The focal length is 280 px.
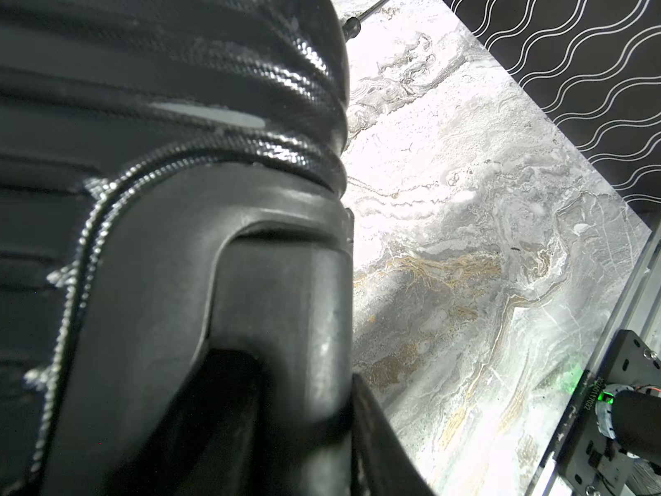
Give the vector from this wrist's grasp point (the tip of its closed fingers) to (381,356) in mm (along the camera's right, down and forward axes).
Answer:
(60, 59, 204)

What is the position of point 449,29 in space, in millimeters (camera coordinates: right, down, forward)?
(168, -291, 401)

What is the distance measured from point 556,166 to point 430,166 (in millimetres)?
203

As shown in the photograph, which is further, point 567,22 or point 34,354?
point 567,22

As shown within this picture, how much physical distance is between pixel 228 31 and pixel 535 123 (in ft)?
1.616

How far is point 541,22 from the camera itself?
1.277 feet

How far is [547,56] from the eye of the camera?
0.414 metres

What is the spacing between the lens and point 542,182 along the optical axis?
15.84 inches

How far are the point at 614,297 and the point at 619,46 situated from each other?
301mm

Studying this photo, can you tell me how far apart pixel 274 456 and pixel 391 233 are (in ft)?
0.913

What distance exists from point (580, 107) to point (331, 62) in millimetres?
535

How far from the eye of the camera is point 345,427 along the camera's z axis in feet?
0.240

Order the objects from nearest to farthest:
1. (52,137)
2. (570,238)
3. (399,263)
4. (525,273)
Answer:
(52,137) → (399,263) → (525,273) → (570,238)

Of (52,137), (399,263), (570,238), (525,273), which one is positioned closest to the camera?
(52,137)

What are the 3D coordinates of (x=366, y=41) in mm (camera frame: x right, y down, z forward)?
(46, -252, 358)

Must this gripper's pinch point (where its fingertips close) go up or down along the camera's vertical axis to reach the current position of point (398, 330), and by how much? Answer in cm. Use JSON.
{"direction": "down", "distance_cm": 3.5}

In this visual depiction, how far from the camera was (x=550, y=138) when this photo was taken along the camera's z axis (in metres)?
0.422

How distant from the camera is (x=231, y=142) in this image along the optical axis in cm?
6.4

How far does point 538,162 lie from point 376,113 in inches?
9.56

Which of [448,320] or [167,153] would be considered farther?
[448,320]

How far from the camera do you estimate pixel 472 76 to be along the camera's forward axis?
0.398 metres

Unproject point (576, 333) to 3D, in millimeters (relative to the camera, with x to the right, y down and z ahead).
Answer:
(306, 100, 378)

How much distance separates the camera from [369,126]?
0.340m

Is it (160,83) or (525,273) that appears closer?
(160,83)

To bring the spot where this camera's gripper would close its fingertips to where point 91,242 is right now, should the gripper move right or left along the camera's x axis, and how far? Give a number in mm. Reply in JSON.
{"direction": "left", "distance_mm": 45}

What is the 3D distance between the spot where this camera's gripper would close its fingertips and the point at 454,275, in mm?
288

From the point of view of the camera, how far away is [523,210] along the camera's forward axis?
0.385 m
